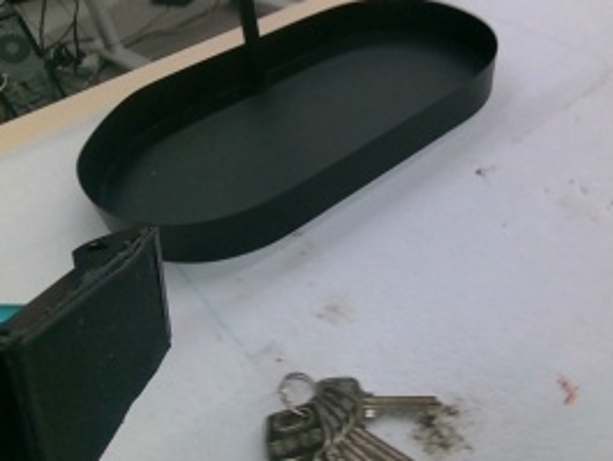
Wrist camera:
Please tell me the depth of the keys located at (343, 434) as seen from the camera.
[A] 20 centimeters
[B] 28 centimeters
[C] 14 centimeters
[A] 20 centimeters
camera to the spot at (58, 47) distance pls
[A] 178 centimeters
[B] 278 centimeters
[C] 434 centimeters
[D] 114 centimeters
[A] 178 centimeters
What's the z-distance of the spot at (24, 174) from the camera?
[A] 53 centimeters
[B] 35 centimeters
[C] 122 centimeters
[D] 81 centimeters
[B] 35 centimeters
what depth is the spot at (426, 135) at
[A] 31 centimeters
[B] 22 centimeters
[A] 31 centimeters
